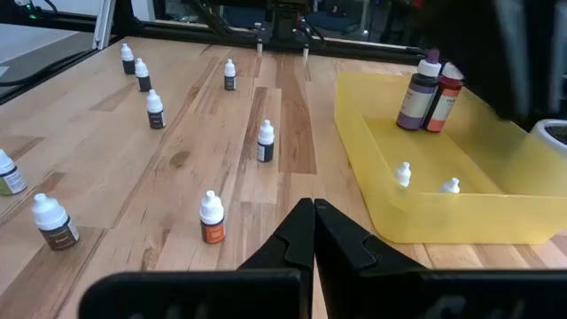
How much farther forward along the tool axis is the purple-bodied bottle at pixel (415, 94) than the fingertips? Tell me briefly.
Roughly 314 millimeters ahead of the tips.
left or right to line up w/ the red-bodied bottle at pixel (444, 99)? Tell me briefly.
Hmm, right.
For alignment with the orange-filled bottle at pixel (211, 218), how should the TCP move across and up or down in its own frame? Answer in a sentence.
Shift 67 millimeters left and 66 millimeters down.
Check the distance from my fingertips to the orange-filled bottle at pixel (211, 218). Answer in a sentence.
It measures 136 millimeters.
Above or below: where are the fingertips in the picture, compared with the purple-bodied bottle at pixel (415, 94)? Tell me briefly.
The fingertips appear below the purple-bodied bottle at pixel (415, 94) in the picture.
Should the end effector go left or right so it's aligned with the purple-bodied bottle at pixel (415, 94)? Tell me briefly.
My answer: right.
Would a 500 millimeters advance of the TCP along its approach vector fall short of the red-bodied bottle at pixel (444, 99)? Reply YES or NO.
NO
